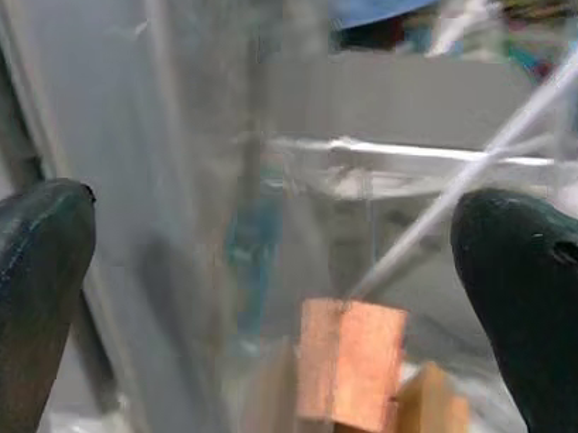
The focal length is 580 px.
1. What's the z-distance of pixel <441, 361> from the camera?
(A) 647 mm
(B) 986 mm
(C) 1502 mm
B
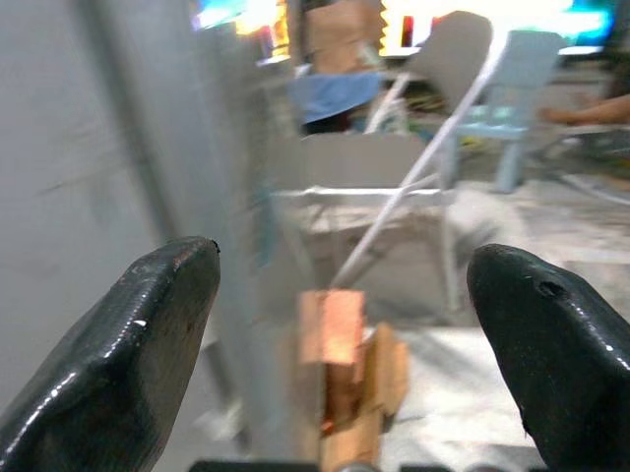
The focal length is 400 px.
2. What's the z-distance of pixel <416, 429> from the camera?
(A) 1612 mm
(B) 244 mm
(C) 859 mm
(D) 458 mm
C
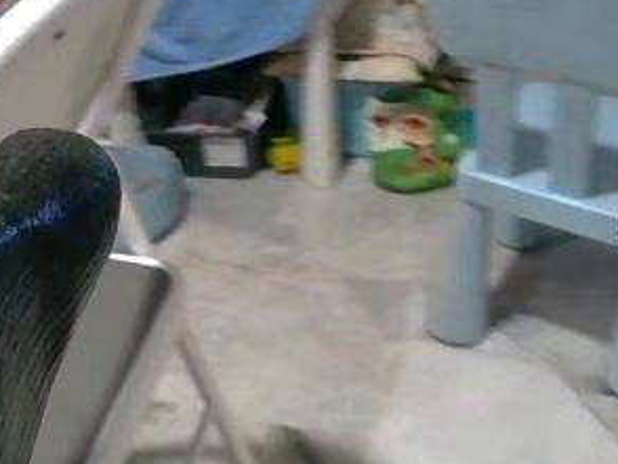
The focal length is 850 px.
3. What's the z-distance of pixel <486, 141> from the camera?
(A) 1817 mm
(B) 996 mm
B
